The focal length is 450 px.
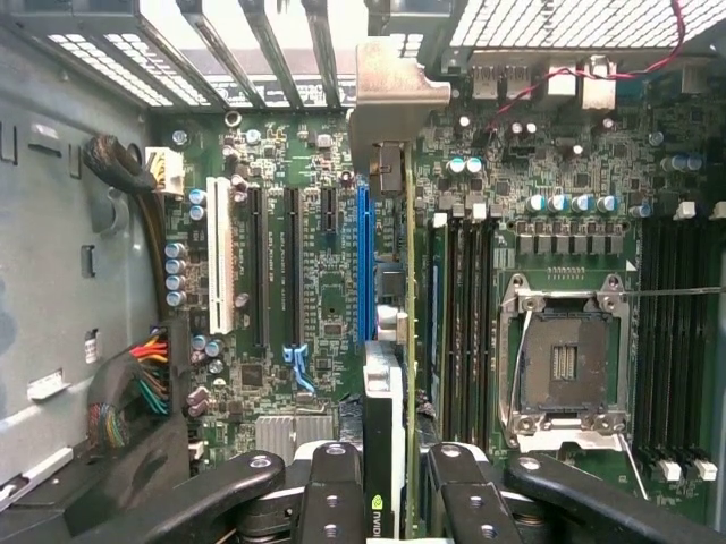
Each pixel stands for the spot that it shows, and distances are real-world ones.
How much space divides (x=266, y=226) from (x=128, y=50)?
0.11m

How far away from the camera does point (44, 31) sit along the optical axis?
15.4 centimetres

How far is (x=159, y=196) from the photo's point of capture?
244 mm

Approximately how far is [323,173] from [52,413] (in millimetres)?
170

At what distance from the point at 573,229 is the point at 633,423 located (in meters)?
0.12

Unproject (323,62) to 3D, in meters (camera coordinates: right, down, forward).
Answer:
(-0.016, -0.090, 0.187)

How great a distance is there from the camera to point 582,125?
252 mm

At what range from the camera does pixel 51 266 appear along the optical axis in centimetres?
17.5

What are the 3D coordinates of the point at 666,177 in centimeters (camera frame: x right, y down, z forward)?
(17.5, -5.7, 25.4)

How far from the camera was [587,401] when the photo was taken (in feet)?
0.86

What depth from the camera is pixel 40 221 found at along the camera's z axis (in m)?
0.17

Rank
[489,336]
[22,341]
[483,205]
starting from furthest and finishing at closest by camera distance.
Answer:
[489,336]
[483,205]
[22,341]

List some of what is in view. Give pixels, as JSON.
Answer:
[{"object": "gpu", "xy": [383, 384]}]

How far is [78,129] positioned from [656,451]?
13.58 inches

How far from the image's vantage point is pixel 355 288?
258 millimetres

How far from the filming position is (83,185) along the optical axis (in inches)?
7.64

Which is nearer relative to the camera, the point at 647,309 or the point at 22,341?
the point at 22,341

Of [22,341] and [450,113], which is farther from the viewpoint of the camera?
[450,113]
